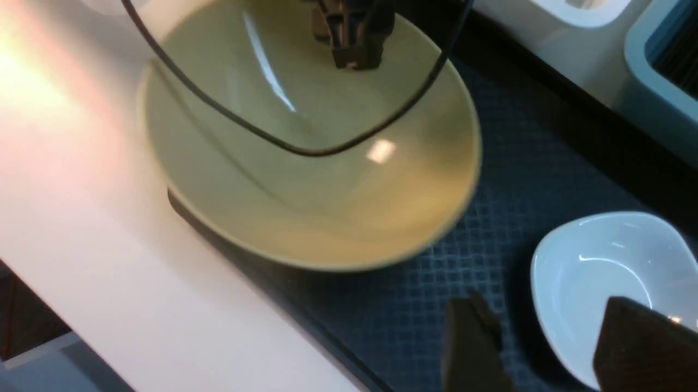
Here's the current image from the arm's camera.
Q1. Which is farther from the spot the photo was taken from, the point at 276,246 or the dish @ 594,272? Reply in plain English.
A1. Looking at the point at 276,246 and the dish @ 594,272, the one further back is the dish @ 594,272.

Q2. please estimate depth for the point at 581,287
[cm] Reply in plain English.
A2. The point at 581,287 appears at a camera distance of 38.7 cm.

Q3. Tell which is farther away: the point at 488,82 or the point at 424,46. Reply in plain English.
A3. Seen from the camera, of the point at 488,82 and the point at 424,46 the further one is the point at 488,82.

Q4. What depth does the camera see the point at 163,273 at, in cm? Reply in plain English.
A4. In this image, the depth of the point at 163,273 is roughly 39.4 cm.

Q5. What depth would a depth sensor at the camera report for the point at 495,304, in cm? Reply in plain English.
A5. The distance from the camera to the point at 495,304 is 38.7 cm.

Q6. Estimate how far from the lens the point at 426,141 is. [cm] Reply in plain English.
A6. In camera coordinates, the point at 426,141 has a depth of 37.4 cm.

Q7. Let me check the distance from the dish @ 594,272 to the point at 426,141. [cm] Reply in plain English.
A7. The vector from the dish @ 594,272 to the point at 426,141 has a length of 16.8 cm.

